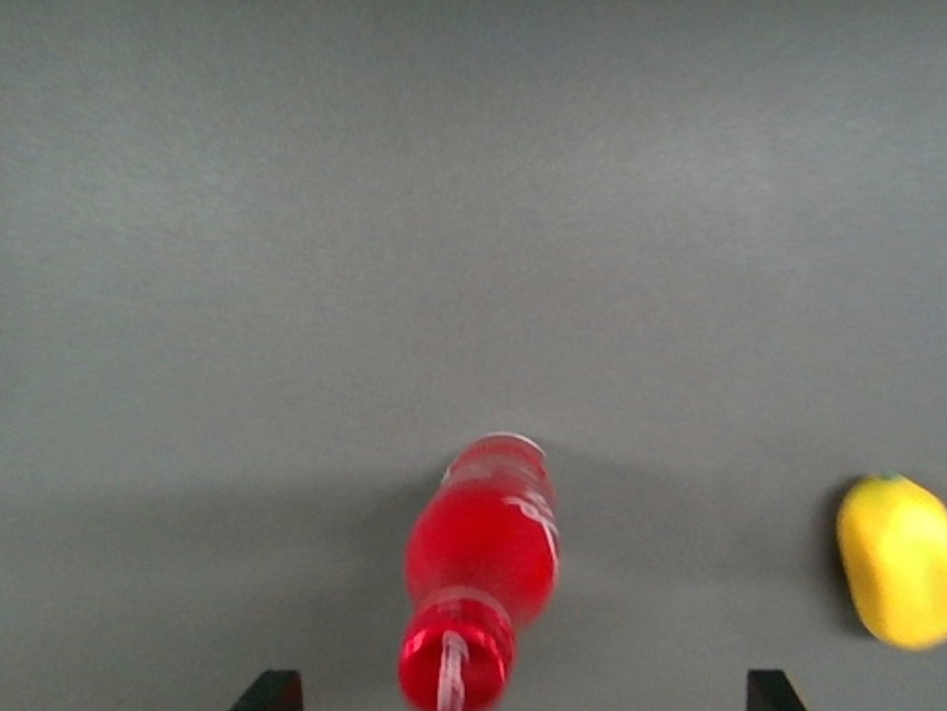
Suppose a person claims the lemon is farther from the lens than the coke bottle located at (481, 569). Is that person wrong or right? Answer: right
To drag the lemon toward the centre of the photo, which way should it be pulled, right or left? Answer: left
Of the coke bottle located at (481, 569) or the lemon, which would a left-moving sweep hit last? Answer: the coke bottle
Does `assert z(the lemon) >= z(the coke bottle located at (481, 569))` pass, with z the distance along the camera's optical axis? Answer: yes
